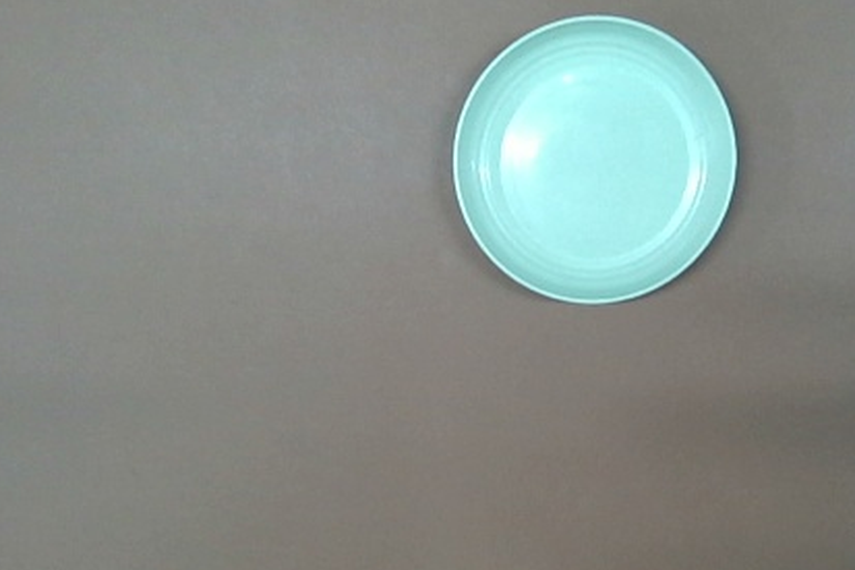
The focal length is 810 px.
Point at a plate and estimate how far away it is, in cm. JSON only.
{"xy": [597, 146], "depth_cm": 58.6}
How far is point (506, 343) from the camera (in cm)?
61.9
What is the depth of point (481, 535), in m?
0.647
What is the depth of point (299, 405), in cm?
63.5
